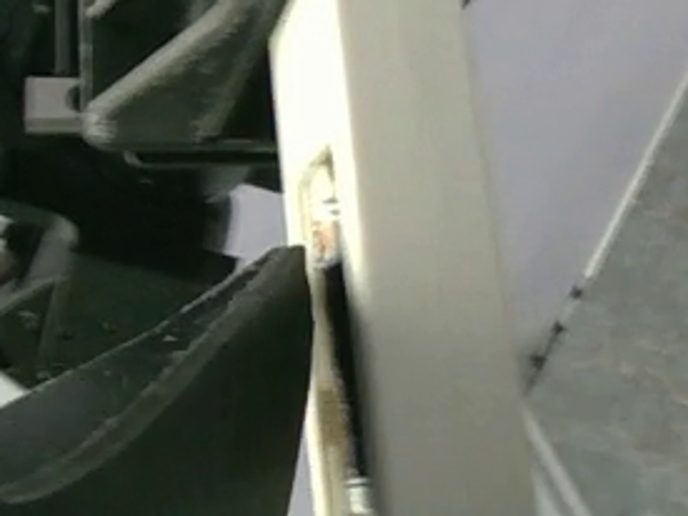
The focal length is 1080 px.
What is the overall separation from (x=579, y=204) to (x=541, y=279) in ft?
0.211

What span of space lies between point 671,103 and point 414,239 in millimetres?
610

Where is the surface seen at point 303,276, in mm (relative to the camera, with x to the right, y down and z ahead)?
(-5, 2, 145)

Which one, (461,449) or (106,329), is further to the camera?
(106,329)

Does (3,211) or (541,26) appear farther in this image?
(541,26)

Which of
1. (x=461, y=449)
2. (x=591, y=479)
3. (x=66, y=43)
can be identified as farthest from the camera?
(x=591, y=479)

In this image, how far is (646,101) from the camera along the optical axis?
0.770 metres

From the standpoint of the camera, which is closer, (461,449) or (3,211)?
(461,449)

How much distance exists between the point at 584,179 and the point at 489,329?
0.677 m

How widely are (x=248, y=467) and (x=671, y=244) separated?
560 millimetres

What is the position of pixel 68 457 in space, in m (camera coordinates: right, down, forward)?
(-0.019, 0.014, 0.085)

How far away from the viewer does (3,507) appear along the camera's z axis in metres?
0.071

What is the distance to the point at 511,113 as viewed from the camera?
2.504ft

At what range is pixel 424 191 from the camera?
5.32 inches

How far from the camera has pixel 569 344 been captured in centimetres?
72.3

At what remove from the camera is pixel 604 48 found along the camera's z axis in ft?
2.468

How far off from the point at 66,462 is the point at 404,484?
5.4 centimetres

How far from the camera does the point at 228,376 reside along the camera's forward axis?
0.113 metres

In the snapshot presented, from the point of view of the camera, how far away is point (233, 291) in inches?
5.11

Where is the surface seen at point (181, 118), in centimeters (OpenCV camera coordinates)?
(-2.8, -2.5, 20.1)

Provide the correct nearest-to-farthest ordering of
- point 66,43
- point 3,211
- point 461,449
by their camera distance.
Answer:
point 461,449 < point 66,43 < point 3,211

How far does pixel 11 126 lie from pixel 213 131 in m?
0.118

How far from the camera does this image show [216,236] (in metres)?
0.353
